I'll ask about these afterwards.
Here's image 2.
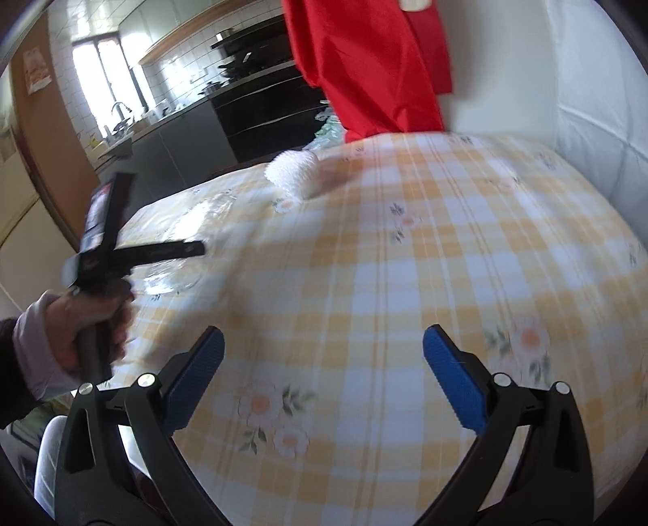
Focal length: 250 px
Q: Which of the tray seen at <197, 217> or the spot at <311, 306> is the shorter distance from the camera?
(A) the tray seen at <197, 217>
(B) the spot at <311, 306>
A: (B) the spot at <311, 306>
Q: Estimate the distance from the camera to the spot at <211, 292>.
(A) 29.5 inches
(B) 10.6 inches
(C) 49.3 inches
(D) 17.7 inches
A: (B) 10.6 inches
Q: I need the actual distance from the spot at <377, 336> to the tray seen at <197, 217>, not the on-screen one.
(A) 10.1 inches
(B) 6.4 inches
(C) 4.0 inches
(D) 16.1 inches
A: (D) 16.1 inches
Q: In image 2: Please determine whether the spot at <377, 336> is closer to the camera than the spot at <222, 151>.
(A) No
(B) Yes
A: (B) Yes
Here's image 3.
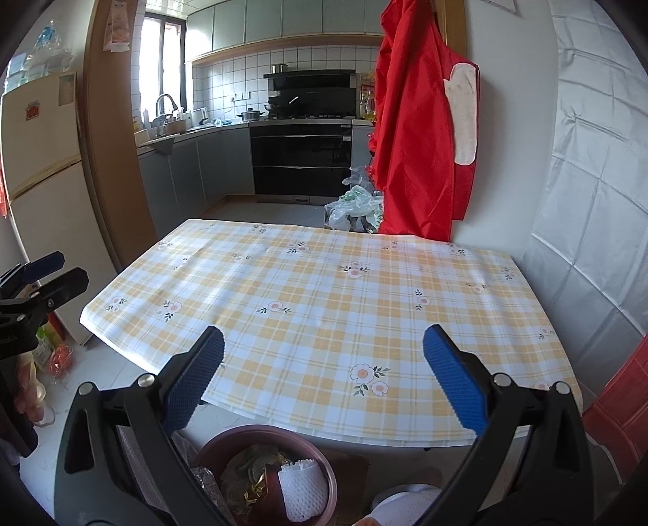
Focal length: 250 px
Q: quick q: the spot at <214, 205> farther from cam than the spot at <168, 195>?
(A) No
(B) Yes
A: (B) Yes
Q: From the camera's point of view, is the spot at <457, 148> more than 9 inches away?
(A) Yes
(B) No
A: (A) Yes
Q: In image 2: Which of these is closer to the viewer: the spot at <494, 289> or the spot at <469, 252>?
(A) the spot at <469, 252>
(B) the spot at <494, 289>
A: (B) the spot at <494, 289>
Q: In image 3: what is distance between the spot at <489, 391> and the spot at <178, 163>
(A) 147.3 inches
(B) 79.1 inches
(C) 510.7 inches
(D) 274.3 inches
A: (B) 79.1 inches
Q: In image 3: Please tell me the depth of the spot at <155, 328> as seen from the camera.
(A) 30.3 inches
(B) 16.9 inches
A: (B) 16.9 inches
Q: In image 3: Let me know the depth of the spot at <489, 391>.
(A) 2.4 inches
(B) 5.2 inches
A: (A) 2.4 inches
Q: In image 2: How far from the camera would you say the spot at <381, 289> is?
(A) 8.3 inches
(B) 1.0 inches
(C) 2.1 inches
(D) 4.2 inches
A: (A) 8.3 inches
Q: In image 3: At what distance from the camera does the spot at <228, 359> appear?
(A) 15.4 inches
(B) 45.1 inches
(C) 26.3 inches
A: (A) 15.4 inches
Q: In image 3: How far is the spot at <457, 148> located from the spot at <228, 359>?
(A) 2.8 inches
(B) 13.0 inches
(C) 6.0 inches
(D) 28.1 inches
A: (D) 28.1 inches
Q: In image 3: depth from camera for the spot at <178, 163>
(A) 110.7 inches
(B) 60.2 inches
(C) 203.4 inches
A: (B) 60.2 inches
